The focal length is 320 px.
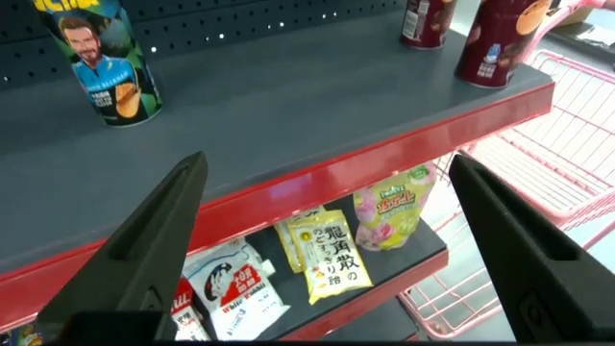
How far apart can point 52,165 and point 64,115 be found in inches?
3.56

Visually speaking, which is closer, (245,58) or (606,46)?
(245,58)

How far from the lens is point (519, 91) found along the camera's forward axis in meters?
0.371

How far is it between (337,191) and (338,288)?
0.362 metres

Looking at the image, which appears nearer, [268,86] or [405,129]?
[405,129]

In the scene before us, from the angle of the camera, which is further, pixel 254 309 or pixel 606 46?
pixel 606 46

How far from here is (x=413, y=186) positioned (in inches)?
23.75

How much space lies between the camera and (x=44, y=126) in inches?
13.35

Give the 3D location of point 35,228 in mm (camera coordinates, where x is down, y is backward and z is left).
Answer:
(38, -242, 206)

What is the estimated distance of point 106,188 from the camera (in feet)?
0.886

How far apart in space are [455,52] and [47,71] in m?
0.541

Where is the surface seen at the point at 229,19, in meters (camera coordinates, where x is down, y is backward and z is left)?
(-0.234, -0.463, 0.111)

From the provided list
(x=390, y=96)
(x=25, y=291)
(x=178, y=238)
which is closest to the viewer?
(x=178, y=238)

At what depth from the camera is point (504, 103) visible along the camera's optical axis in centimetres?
36.4

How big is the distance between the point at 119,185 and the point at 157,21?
10.55 inches

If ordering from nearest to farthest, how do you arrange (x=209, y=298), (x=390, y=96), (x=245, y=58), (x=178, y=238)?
1. (x=178, y=238)
2. (x=390, y=96)
3. (x=245, y=58)
4. (x=209, y=298)

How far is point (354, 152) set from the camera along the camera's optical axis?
30.2 centimetres

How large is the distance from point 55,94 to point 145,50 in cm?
12.4

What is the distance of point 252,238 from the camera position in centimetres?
69.9

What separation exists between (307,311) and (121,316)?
0.578m

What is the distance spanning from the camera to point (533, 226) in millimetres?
91

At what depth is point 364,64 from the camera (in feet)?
1.397

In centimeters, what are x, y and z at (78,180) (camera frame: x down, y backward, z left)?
(0.2, -27.9, 20.0)
